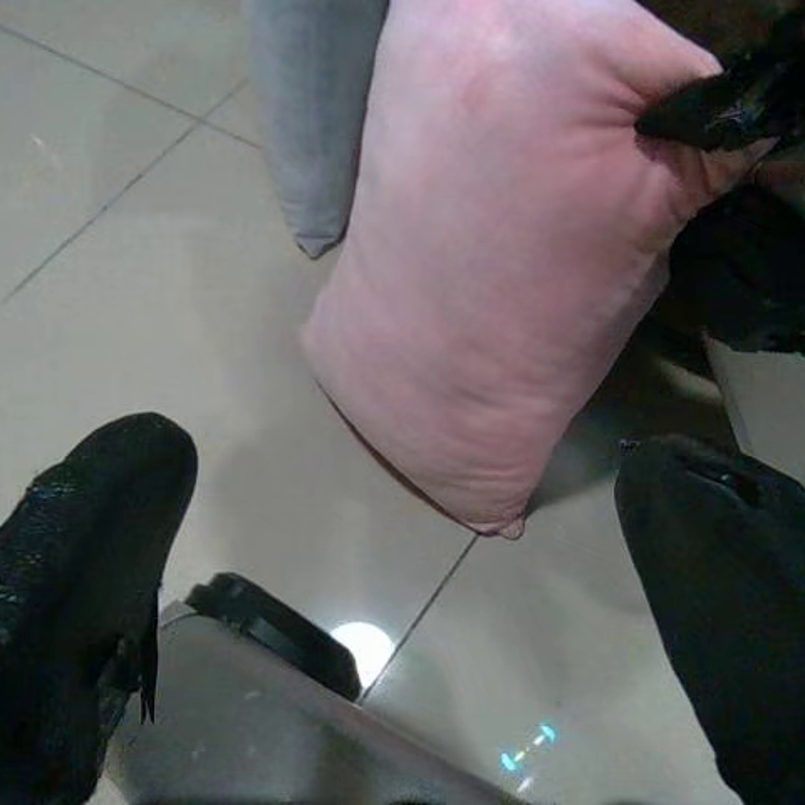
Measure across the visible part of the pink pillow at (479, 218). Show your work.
Actual size ≈ 21.6 cm
Endpoints: (363, 145), (638, 319)
Apparent size = √((638 - 363)² + (319 - 145)²) = 325 px
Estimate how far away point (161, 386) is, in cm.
67.9
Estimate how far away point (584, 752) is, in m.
0.503
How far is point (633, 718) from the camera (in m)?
0.509
